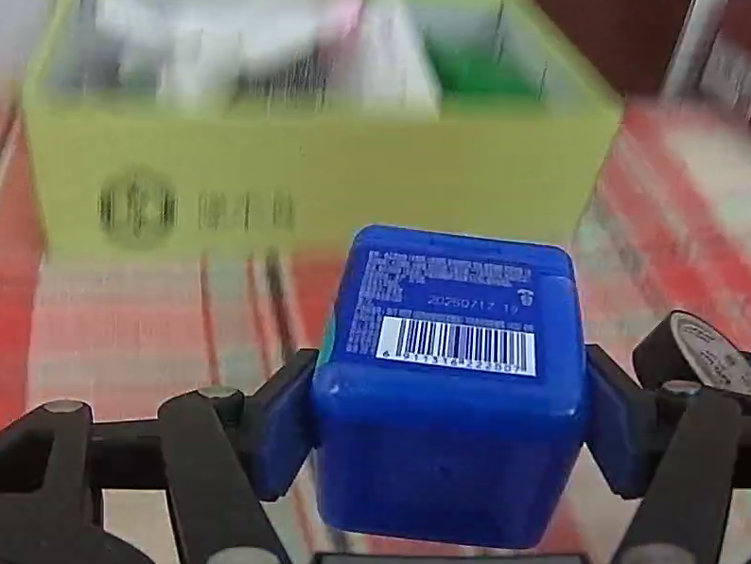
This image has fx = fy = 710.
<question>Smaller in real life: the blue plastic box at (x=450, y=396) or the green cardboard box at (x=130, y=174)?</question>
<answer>The blue plastic box.</answer>
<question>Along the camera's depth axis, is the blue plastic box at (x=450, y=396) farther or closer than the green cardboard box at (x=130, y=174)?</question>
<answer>Closer.</answer>
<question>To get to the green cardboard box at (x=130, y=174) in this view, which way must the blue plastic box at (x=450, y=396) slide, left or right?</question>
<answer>Left.</answer>
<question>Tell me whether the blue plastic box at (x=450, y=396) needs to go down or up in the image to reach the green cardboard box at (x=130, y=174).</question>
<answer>Up.</answer>
